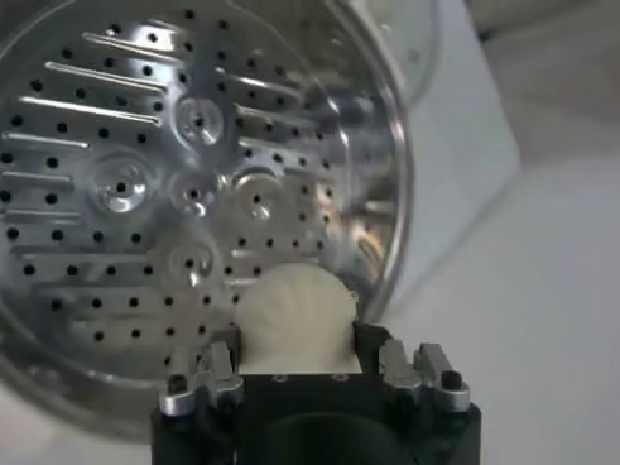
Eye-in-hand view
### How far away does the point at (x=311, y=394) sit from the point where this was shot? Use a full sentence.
The point at (x=311, y=394) appears at a camera distance of 5.8 in.

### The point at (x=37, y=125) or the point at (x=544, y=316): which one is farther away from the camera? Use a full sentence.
Given the point at (x=37, y=125) and the point at (x=544, y=316), the farther one from the lens is the point at (x=544, y=316).

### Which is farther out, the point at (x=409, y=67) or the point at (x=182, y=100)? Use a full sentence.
Of the point at (x=409, y=67) and the point at (x=182, y=100), the more distant from the viewpoint is the point at (x=409, y=67).

